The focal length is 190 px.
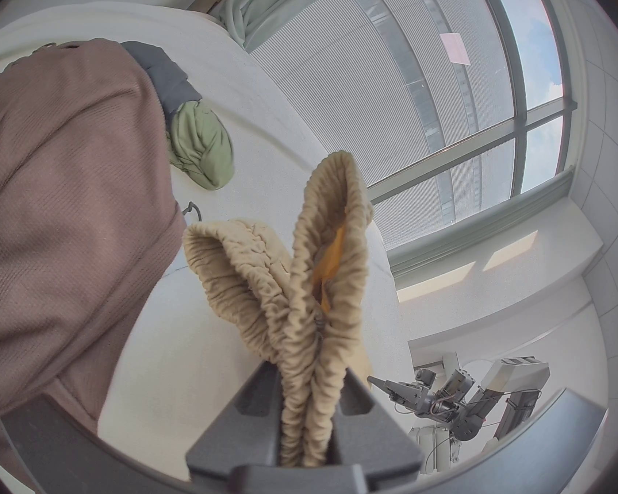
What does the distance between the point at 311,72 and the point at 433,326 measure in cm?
235.4

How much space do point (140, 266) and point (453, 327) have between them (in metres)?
2.271

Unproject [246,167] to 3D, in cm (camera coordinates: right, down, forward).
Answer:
(-10.9, -14.1, 30.9)

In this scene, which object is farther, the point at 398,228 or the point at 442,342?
the point at 442,342

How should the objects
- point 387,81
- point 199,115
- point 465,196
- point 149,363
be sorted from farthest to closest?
point 465,196 > point 387,81 > point 199,115 > point 149,363

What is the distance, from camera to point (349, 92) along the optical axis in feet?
3.052

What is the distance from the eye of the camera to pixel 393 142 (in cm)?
119.3

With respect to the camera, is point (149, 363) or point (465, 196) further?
point (465, 196)

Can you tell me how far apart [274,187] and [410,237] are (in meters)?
1.810

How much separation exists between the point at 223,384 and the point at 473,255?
2.454m

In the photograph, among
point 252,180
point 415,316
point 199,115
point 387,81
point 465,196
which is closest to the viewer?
point 199,115

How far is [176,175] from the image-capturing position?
0.187 metres

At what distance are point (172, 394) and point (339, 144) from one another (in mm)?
1413

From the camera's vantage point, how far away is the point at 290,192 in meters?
0.416

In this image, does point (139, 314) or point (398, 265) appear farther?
point (398, 265)

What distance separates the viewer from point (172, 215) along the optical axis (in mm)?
148

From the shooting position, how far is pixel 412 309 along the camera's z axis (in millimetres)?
1881

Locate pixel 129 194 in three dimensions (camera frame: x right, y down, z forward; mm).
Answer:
(-138, -41, 107)

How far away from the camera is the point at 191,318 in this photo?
152mm

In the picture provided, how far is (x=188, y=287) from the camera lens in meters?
0.161

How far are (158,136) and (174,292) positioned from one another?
0.151 meters

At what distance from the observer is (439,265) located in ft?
6.246

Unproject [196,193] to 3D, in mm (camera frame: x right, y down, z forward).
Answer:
(-138, -66, 206)
